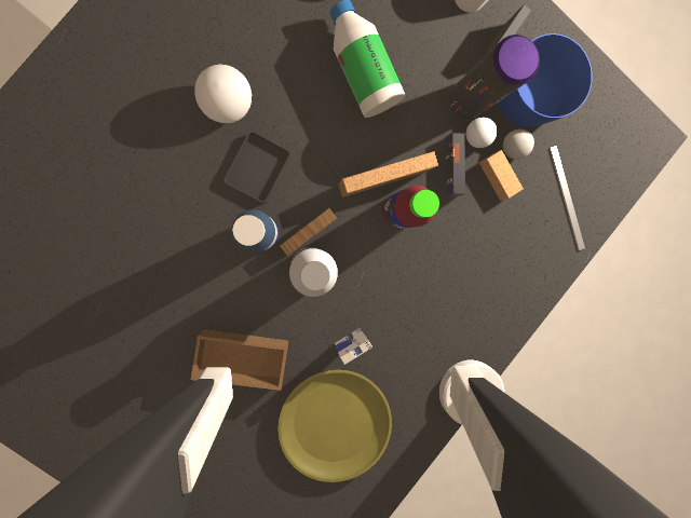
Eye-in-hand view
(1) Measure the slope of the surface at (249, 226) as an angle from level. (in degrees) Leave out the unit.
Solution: 0
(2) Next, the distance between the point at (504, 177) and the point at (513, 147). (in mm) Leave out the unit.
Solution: 41
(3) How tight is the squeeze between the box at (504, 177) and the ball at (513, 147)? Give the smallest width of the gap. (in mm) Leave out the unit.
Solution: 7
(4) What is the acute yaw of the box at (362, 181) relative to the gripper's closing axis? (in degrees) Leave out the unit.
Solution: 17
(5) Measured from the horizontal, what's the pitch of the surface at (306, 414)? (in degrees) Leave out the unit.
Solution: 0
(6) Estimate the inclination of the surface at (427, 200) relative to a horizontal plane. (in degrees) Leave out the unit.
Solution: 0
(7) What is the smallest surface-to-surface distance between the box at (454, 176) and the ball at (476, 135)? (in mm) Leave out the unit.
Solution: 6
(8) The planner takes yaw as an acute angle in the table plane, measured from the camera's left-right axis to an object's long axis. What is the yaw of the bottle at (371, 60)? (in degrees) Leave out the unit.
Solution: 64
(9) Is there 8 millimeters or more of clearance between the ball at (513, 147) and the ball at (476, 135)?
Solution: Yes
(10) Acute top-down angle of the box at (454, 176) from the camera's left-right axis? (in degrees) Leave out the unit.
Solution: 88
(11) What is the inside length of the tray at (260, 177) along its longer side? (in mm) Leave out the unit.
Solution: 73
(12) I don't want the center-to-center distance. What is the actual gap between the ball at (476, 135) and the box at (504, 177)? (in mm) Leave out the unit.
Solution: 14
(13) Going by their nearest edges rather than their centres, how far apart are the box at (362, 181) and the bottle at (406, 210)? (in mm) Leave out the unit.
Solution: 16
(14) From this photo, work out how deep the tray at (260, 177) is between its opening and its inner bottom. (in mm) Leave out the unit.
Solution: 10
